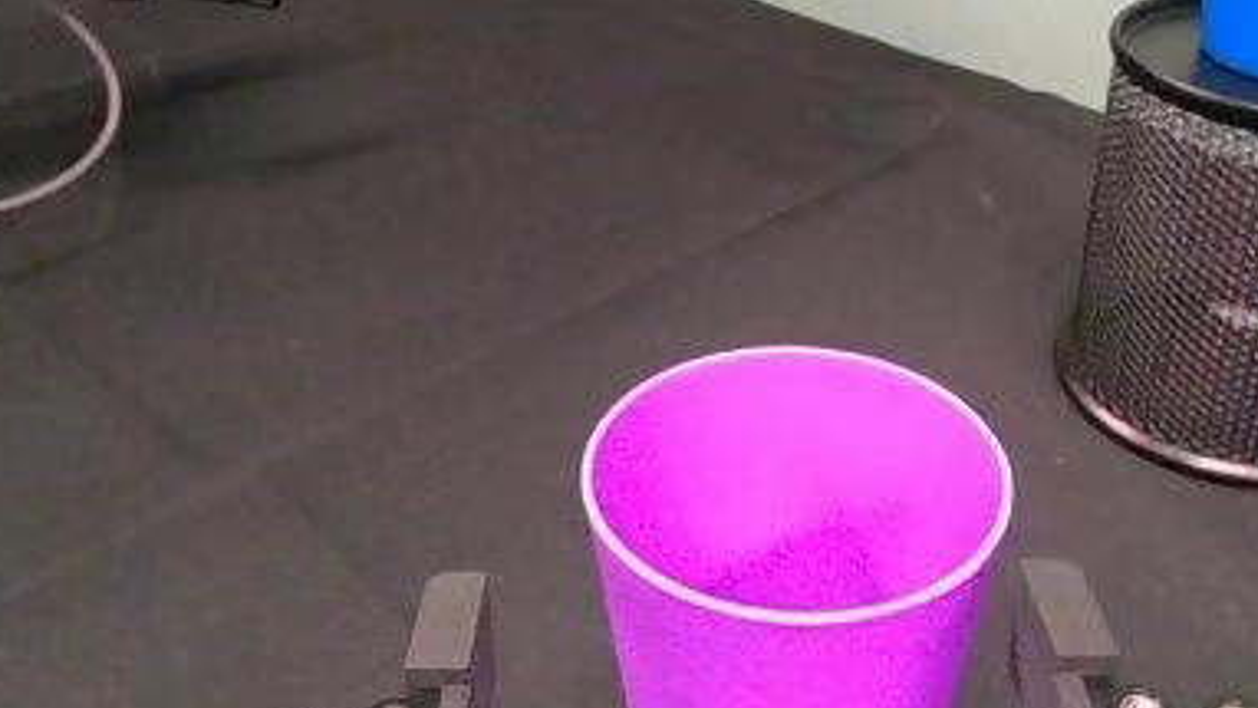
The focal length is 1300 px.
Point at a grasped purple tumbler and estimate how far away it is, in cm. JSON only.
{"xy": [798, 502], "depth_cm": 22.7}
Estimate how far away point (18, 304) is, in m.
0.390
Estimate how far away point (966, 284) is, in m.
0.396
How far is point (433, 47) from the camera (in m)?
0.581
